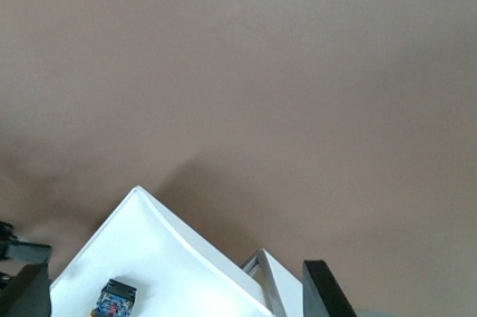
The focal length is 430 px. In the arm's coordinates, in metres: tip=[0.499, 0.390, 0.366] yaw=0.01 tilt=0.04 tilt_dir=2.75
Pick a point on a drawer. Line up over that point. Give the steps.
Drawer: at (179, 289)
Spot straight below the gripper: (204, 131)
Gap right in the image: about -0.026 m
Gap up in the image: about -0.162 m
Image right, in the arm's axes = (cos(yaw), sin(yaw)) = (cos(0.01), sin(0.01)) = (1.000, 0.010)
Image up, in the arm's axes = (-sin(yaw), cos(yaw)) = (-0.010, 1.000)
Move = gap right * image right + gap up * image up = -0.026 * (1.000, 0.010) + (-0.162) * (-0.010, 1.000) = (-0.024, -0.162) m
Target = tip + move = (0.499, 0.390) + (-0.024, -0.162) = (0.475, 0.228) m
Length of the move = sqrt((-0.024)^2 + (-0.162)^2) = 0.164 m
Lined up to begin with (within 0.02 m)? 0.164 >= 0.02, so no
